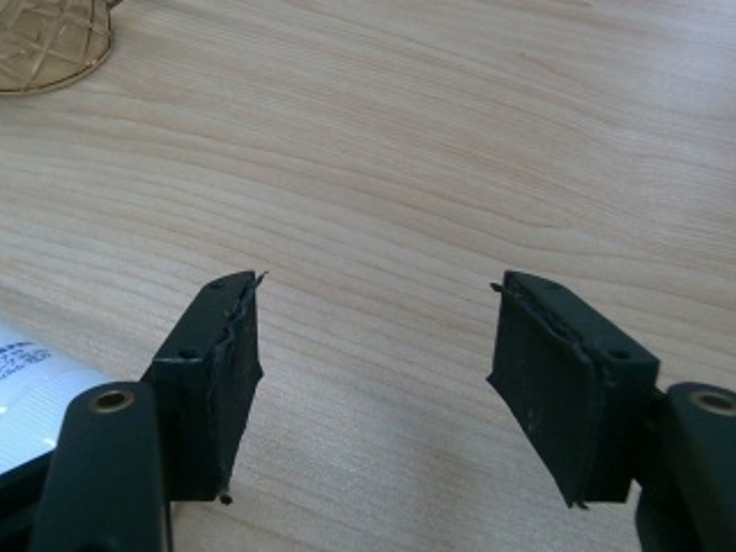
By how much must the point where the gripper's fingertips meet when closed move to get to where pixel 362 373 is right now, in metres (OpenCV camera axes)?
(-0.003, 0.021, 0.028)

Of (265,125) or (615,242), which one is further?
(265,125)

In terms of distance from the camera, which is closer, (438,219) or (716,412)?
(716,412)

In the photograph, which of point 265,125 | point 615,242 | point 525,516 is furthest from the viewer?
point 265,125

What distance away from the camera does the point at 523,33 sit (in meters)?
0.240

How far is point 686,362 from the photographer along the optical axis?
0.150 m

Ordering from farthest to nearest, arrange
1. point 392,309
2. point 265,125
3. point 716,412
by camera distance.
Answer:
point 265,125, point 392,309, point 716,412

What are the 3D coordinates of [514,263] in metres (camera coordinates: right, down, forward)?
(0.047, -0.004, 0.165)

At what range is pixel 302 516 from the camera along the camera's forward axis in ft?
0.391

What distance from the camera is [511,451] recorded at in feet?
0.432

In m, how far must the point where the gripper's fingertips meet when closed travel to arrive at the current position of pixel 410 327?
0.040

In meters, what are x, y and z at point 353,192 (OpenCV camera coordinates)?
(-0.006, -0.030, 0.178)

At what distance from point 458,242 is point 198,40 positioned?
0.508 ft

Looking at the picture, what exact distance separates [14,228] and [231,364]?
131 mm

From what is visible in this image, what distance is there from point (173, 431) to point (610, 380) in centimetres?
6.1

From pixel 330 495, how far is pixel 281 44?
0.629 ft

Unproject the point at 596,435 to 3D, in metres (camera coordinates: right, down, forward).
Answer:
(0.033, 0.023, 0.073)

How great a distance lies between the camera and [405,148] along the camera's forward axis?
0.192 m

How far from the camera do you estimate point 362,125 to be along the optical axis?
19.7 cm

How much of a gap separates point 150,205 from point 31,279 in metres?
0.044

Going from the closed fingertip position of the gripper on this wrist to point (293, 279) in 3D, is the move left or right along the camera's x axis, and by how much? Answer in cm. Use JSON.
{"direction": "left", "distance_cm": 2.5}

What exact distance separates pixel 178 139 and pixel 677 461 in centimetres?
18.3

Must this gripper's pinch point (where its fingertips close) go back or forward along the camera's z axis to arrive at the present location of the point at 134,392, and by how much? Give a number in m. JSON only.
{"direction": "back", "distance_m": 0.048}

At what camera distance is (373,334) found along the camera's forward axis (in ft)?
0.485

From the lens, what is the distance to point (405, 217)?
17.3 centimetres

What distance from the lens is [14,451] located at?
0.089m

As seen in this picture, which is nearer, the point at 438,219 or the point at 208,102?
the point at 438,219
